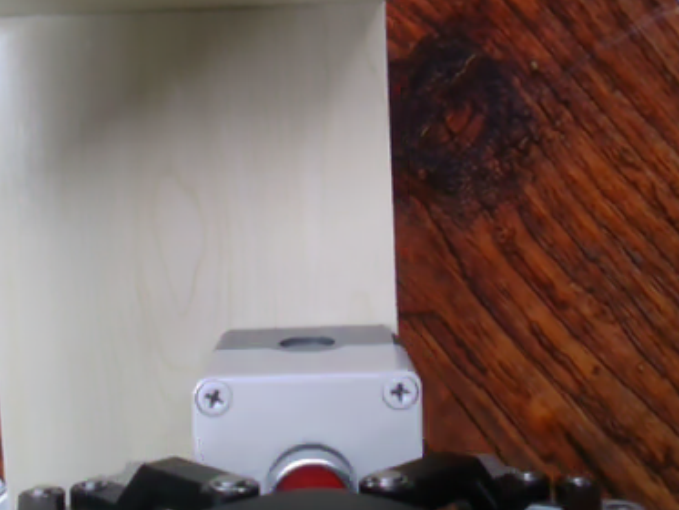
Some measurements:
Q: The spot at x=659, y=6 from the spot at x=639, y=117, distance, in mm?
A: ~80 mm.
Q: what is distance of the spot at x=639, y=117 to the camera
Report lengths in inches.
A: ~23.8 in.
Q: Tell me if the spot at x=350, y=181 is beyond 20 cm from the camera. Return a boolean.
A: True
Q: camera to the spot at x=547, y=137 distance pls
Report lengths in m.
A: ~0.603 m.
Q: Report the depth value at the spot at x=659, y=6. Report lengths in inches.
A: ~23.4 in.
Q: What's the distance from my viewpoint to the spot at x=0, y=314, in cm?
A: ~34.3 cm.
